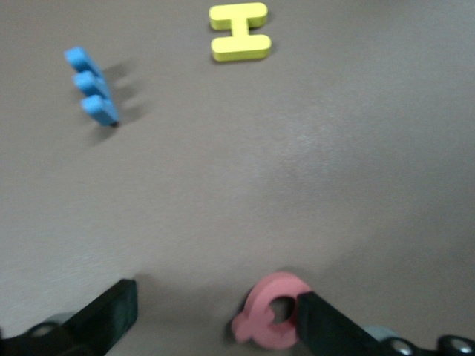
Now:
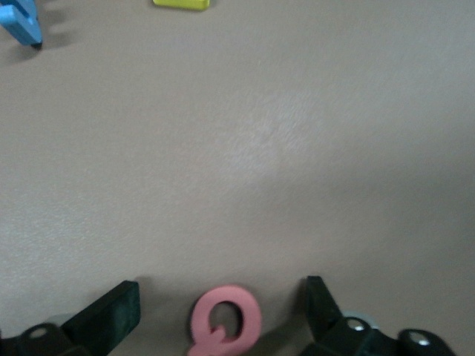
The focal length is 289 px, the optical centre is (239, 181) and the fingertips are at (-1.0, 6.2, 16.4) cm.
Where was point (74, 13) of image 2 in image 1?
[142, 86]
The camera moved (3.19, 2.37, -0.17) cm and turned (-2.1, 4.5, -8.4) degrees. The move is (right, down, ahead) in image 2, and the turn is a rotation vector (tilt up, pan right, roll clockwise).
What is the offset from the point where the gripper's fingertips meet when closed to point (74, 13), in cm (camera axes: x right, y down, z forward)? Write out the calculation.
Same point in image 1: (142, 86)
Lens distortion: small
Without the rotation = (142, 86) rotated by (2.1, -4.5, 8.4) degrees = (131, 56)
Shift in x = 131 − 74 = 57 px
Pixels from centre = 131 − 239 = -108 px
Depth = (focal length × move right − pixels from centre × move ahead) ÷ shift = (289 × 3.19 − (-108) × (-0.17)) ÷ 57 = (921.91 − 18.36) ÷ 57 = 903.55 ÷ 57 = 15.9 cm
Right of the camera = (x − centre x) × depth ÷ focal length = (74 − 239) × 15.9 ÷ 289 = -9.1 cm
Down from the camera = (y − centre y) × depth ÷ focal length = (13 − 181) × 15.9 ÷ 289 = -9.2 cm
From the fingertips = (right, down, depth) − fingertips = (-9.1, -9.2, 15.9) − (-1.0, 6.2, 16.4) = (-8.1, -15.4, -0.5) cm
Would the fingertips close on that exact spot? no
